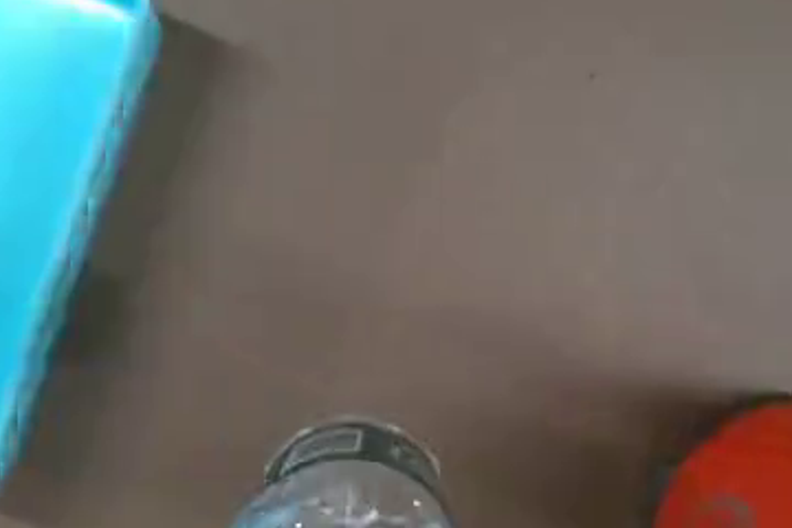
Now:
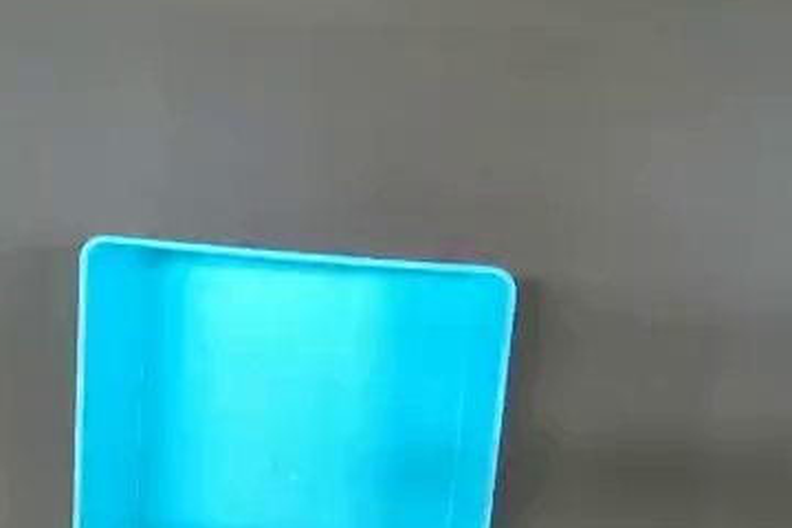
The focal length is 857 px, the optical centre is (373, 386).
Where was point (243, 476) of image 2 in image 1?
out of view
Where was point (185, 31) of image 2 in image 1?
out of view
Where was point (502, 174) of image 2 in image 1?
out of view
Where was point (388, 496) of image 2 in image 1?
out of view
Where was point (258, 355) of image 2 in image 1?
out of view
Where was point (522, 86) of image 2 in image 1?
out of view
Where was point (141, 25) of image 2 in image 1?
out of view
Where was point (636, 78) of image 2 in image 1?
out of view
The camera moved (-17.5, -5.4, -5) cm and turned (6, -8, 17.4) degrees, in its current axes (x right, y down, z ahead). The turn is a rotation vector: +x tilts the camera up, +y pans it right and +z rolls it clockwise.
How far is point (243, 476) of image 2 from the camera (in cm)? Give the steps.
In image 1: out of view, so can't triangulate
Estimated depth ≈ 59.8 cm
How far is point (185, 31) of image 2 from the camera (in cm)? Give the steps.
In image 1: out of view, so can't triangulate
Estimated depth ≈ 54.9 cm
